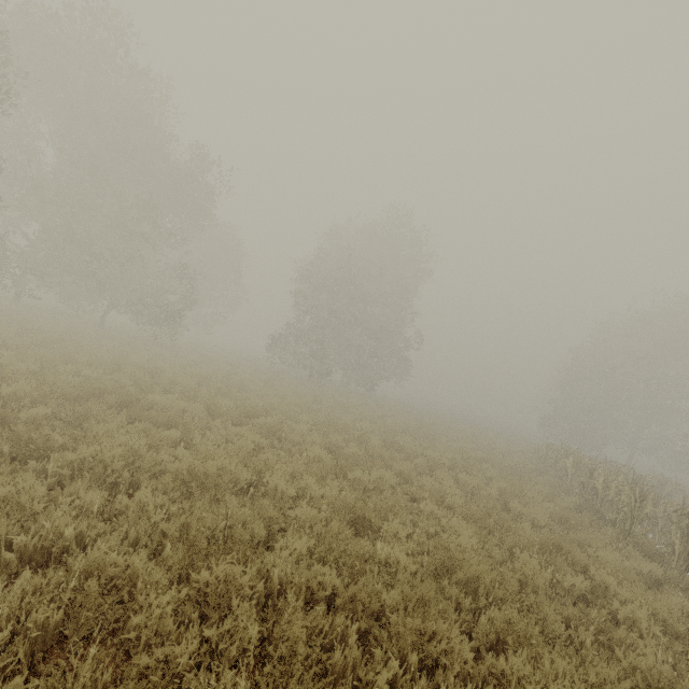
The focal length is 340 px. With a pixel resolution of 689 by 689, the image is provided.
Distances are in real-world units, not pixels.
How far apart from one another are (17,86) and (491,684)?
32.1 metres

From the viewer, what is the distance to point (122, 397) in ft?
27.8

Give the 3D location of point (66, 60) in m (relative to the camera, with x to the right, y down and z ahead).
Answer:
(-16.50, -16.82, 20.42)

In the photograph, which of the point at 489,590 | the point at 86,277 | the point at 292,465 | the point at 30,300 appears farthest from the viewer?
the point at 30,300

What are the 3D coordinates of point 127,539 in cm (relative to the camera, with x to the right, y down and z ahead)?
(-255, 230, 405)

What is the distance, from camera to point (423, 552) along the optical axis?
5836 millimetres

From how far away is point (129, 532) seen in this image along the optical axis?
4.23m

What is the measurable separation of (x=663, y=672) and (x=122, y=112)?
100.0ft

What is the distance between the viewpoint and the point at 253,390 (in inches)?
657

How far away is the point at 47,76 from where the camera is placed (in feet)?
64.4

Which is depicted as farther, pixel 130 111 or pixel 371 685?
pixel 130 111

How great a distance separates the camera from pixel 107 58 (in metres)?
21.2

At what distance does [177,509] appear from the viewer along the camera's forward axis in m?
4.68

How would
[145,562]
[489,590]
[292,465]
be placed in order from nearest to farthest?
[145,562]
[489,590]
[292,465]

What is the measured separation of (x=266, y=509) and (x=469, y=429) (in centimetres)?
2684

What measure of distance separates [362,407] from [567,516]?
13240 millimetres

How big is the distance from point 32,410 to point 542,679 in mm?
8230

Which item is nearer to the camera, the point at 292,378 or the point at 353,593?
the point at 353,593

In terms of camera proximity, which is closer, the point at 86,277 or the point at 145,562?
the point at 145,562

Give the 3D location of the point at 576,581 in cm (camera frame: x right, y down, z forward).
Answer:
(385, 394, 571)
